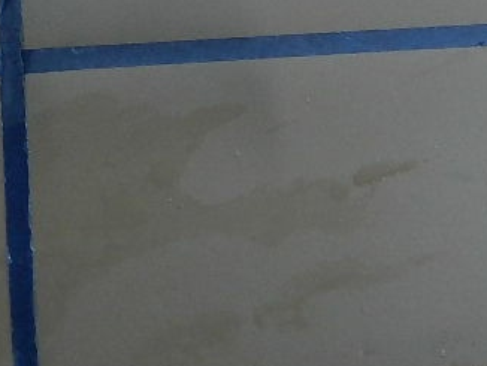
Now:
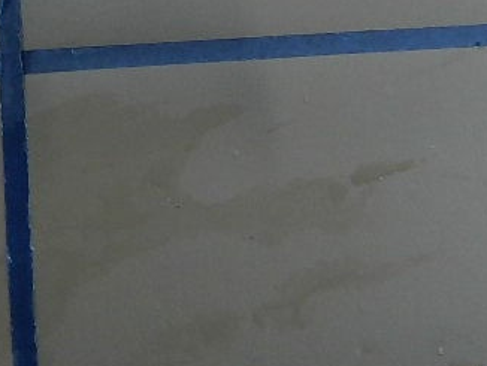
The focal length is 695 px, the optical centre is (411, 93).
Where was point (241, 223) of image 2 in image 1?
[242, 223]
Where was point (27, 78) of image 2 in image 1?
[28, 77]
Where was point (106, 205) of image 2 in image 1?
[107, 205]
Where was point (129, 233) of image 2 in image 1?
[130, 234]
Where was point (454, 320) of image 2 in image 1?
[457, 321]
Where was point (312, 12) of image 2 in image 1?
[315, 11]
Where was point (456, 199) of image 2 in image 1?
[459, 200]
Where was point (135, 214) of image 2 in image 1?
[136, 214]
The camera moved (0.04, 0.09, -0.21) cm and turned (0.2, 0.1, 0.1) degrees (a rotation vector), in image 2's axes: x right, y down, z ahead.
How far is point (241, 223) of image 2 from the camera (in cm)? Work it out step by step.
In image 1: (242, 223)
Lens distortion: small
With the camera's turn undone = (242, 223) rotated by (-0.2, -0.1, -0.1) degrees = (241, 226)
Parallax in y = 226 - 223 = 3 px, too small to triangulate
Estimated depth: about 29.9 cm
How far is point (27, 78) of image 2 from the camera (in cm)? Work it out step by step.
In image 1: (28, 77)
Lens distortion: small
With the camera's turn undone = (28, 77) rotated by (-0.2, -0.1, -0.1) degrees = (26, 80)
Parallax in y = 80 - 78 = 2 px, too small to triangulate
Estimated depth: about 29.3 cm
